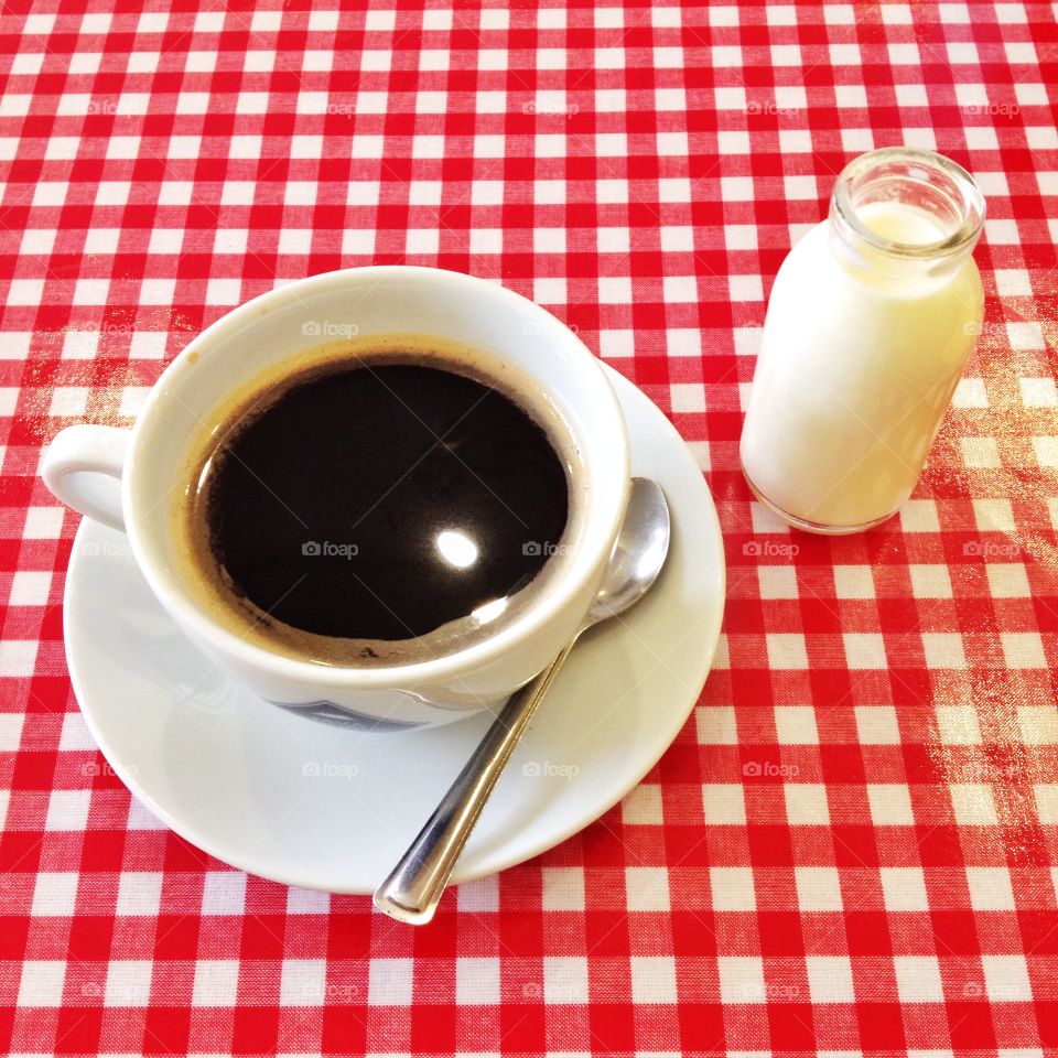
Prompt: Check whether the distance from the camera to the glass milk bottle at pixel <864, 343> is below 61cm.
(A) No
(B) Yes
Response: B

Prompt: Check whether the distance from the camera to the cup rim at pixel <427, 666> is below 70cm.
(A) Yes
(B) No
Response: A

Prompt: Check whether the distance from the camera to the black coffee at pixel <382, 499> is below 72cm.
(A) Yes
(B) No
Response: A

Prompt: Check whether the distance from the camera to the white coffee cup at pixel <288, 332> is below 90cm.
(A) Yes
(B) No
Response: A

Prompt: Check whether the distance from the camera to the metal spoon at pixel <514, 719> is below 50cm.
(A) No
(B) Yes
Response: B

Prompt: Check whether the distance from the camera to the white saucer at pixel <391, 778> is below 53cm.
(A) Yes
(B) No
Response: A

